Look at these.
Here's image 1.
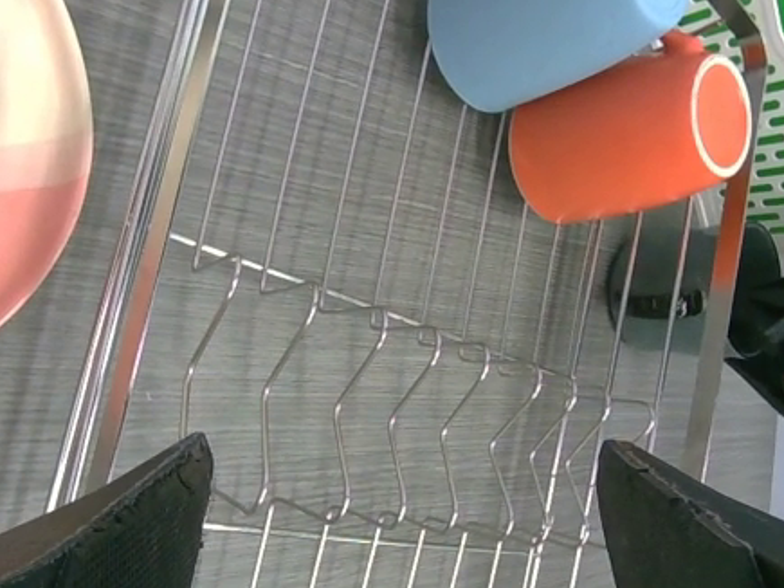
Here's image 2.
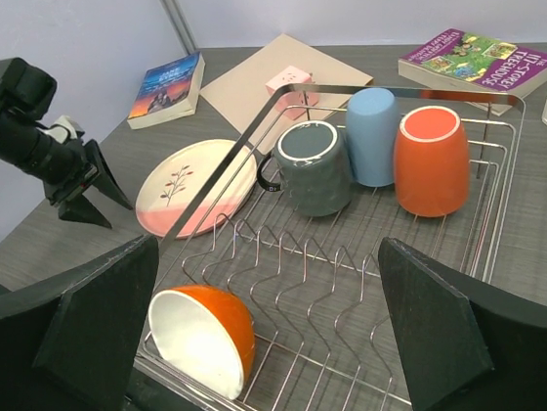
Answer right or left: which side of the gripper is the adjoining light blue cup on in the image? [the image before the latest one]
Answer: Right.
